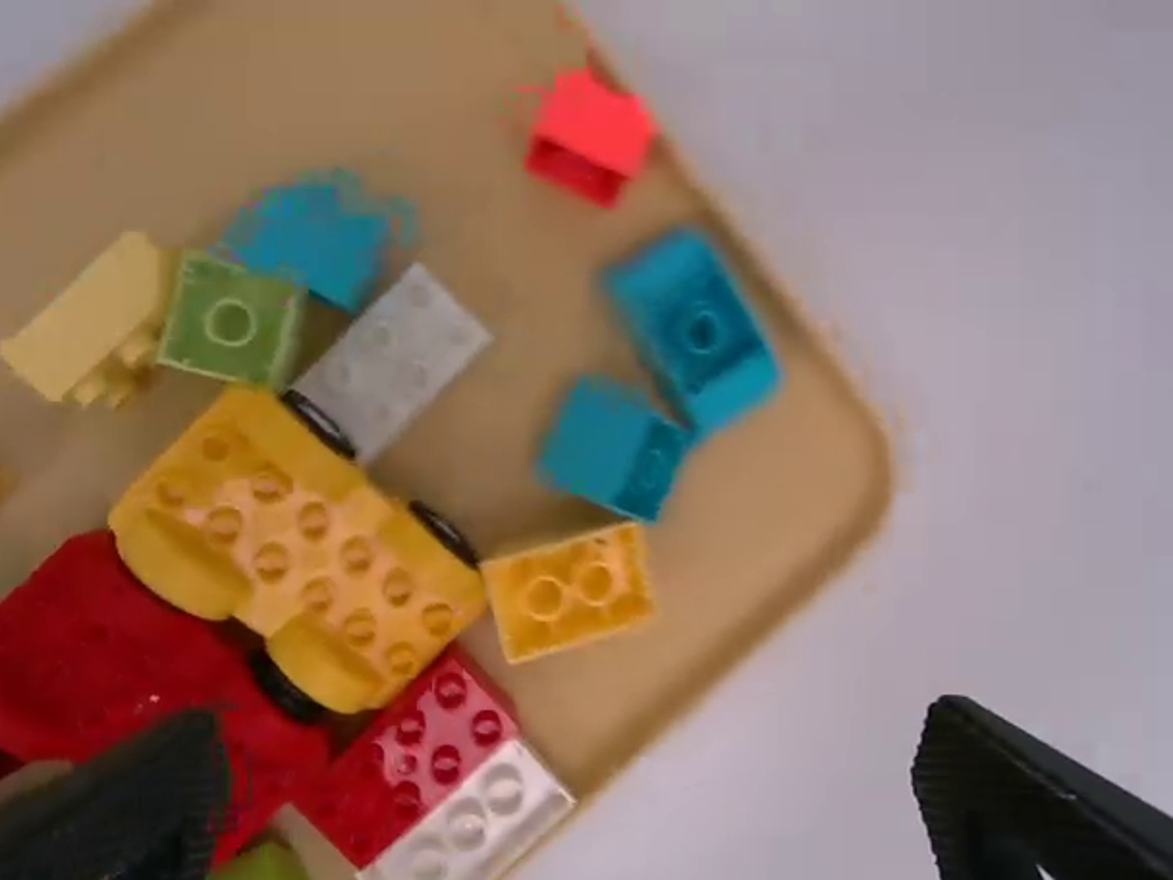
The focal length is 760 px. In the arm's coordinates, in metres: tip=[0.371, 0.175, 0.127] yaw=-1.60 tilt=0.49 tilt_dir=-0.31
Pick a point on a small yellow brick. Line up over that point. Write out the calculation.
Small yellow brick: pixel (570, 593)
Where the gripper would land: (508, 592)
Offset right in the image ~ 0.019 m
Offset up in the image ~ 0.000 m
Image right, in the arm's axes = (cos(yaw), sin(yaw)) = (cos(-1.60), sin(-1.60)) = (-0.029, -1.000)
Image up, in the arm's axes = (-sin(yaw), cos(yaw)) = (1.000, -0.029)
Move = offset right * image right + offset up * image up = 0.019 * (-0.029, -1.000) + 0.000 * (1.000, -0.029) = (-0.001, -0.019) m
Target = tip + move = (0.371, 0.175) + (-0.001, -0.019) = (0.370, 0.156) m
Distance to move = sqrt((-0.001)**2 + (-0.019)**2) = 0.019 m
Lined up before the move (within 0.02 m)? 0.019 < 0.02, so yes
